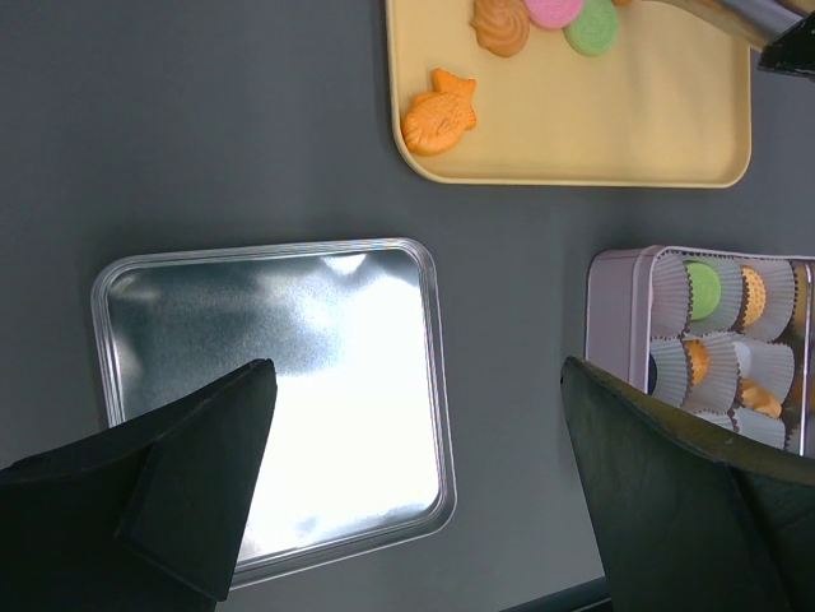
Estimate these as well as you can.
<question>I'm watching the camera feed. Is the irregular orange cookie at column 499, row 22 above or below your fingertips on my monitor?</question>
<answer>above</answer>
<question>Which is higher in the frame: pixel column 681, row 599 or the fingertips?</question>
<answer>the fingertips</answer>
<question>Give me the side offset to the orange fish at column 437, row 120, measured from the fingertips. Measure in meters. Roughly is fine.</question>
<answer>0.01 meters right</answer>
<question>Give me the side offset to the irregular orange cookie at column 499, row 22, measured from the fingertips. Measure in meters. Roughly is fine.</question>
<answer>0.05 meters right</answer>
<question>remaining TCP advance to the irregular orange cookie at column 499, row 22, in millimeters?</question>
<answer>257 millimeters</answer>
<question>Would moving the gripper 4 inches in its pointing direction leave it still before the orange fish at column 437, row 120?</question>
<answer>yes</answer>
